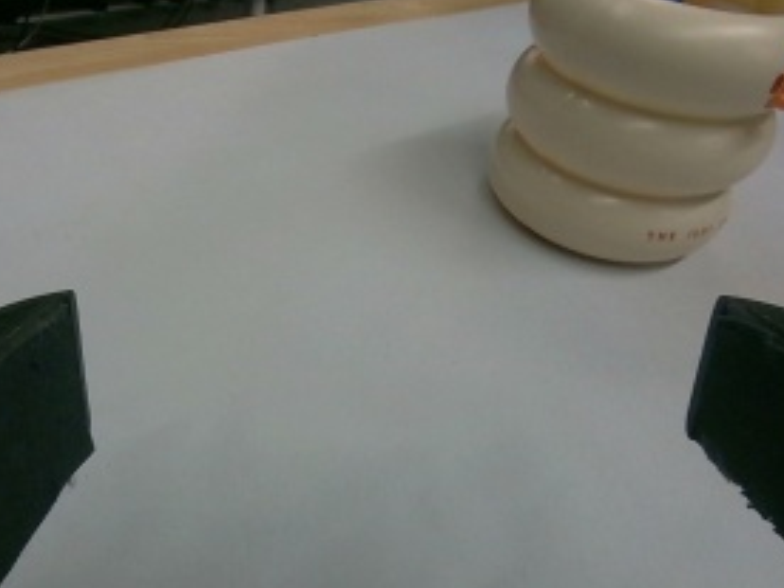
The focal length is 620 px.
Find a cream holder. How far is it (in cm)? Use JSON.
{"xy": [654, 80], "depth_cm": 20.4}
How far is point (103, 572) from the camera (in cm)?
14.8
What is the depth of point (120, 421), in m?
0.180
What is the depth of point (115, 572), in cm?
14.8
